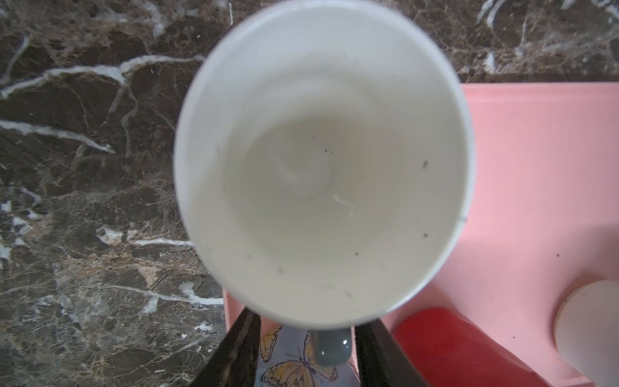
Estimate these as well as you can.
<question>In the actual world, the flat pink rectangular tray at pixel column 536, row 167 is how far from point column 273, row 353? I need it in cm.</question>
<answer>24.4 centimeters</answer>
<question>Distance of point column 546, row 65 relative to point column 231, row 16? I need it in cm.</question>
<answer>24.1 centimeters</answer>
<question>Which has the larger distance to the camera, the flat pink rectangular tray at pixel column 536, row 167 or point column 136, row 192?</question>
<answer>The flat pink rectangular tray at pixel column 536, row 167</answer>
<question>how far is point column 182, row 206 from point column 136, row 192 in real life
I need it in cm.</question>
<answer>13.2 centimeters</answer>
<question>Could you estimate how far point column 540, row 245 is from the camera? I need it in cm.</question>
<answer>18.8 centimeters</answer>
